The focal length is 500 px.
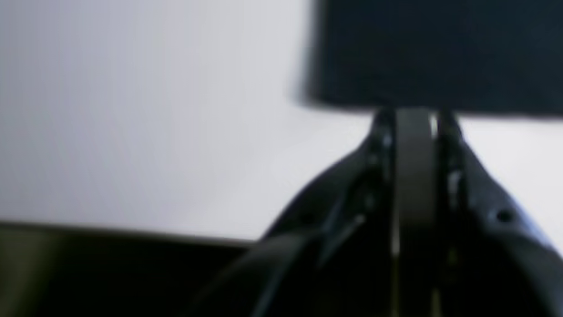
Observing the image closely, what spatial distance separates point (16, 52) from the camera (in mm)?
278

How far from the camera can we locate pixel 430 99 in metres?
0.237

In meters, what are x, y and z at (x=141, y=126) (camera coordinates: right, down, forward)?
(-0.060, -0.015, 0.247)

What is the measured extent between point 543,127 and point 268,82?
0.138 meters

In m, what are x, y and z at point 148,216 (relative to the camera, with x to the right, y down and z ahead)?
(-0.052, 0.024, 0.225)

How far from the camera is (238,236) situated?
21.5 cm

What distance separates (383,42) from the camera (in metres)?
0.257

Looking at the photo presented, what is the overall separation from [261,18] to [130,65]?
67 millimetres

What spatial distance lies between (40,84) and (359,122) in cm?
15.0

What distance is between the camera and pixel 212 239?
218 mm

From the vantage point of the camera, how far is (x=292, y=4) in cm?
27.5

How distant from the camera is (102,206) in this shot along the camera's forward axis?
9.04 inches

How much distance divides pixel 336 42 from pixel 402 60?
3.6cm

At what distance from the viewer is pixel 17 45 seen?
281 mm

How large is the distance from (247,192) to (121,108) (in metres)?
0.075

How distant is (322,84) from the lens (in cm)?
24.7

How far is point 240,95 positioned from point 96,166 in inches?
2.67

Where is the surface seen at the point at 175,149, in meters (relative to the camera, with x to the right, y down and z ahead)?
(-0.044, -0.004, 0.238)
